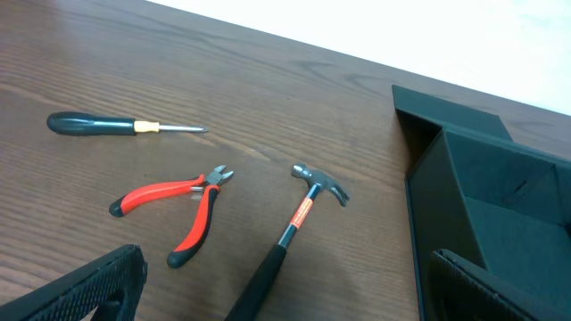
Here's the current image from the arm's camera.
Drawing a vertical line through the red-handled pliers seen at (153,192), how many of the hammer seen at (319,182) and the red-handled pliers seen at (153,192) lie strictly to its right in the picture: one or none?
One.
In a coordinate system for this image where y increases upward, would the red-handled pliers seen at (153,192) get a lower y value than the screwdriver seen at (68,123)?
Yes.
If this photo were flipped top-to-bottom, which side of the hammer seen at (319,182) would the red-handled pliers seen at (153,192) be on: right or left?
Left.
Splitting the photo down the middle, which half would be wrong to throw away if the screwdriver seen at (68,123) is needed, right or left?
Left.
